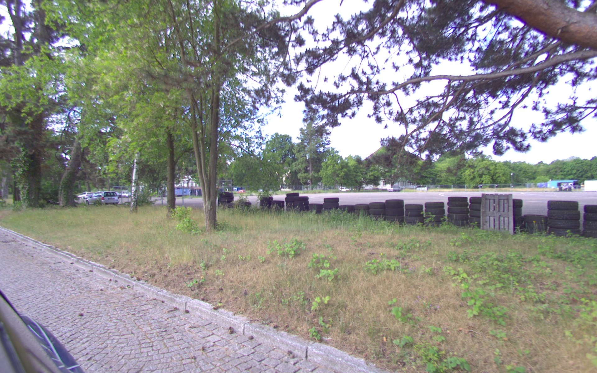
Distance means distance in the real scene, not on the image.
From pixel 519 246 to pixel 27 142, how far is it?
22.6 meters

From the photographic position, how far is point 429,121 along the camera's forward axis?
24.5ft

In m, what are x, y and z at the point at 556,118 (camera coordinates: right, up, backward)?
(6.30, 1.56, -7.45)

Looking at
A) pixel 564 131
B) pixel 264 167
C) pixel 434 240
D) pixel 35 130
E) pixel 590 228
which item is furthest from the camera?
pixel 35 130

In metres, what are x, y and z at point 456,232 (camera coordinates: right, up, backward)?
(4.17, -1.17, -7.94)

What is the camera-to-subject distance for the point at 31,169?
19717mm

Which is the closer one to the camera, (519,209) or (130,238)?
(130,238)

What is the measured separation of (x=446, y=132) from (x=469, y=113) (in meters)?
0.68

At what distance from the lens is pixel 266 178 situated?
13.9m

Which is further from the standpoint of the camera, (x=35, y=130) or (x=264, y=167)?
(x=35, y=130)

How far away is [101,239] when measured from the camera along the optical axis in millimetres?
8137

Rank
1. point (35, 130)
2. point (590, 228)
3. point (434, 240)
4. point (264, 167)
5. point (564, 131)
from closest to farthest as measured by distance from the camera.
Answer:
point (434, 240) < point (564, 131) < point (590, 228) < point (264, 167) < point (35, 130)

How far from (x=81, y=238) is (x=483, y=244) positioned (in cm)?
1017

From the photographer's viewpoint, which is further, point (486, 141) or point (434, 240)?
point (486, 141)

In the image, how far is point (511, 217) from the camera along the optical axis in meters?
8.77

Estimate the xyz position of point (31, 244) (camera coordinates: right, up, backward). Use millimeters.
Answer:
(-7959, -1743, -9419)

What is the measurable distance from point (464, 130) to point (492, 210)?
2.55m

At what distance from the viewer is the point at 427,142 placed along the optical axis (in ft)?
30.5

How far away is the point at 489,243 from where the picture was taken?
255 inches

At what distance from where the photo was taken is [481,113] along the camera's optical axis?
777 cm

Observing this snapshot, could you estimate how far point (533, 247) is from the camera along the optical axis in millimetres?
6000

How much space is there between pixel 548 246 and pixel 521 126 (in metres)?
3.78

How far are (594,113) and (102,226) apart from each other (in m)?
13.7
